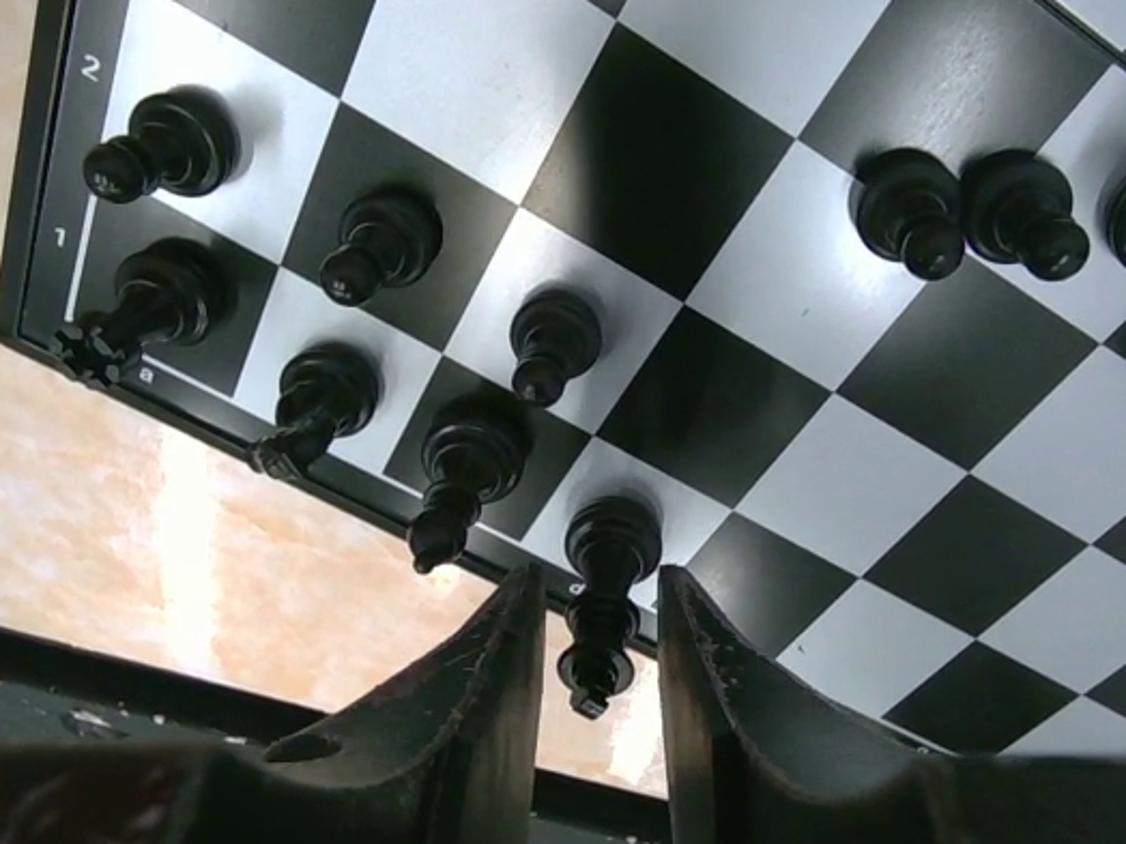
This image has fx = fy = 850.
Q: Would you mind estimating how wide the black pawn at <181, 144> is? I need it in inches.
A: 0.6 inches.
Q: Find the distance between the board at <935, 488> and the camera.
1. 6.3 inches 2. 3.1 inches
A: 1
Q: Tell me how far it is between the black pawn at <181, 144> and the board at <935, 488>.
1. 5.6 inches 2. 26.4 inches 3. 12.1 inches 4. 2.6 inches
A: 1
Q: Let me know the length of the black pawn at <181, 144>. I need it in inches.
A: 0.9 inches.
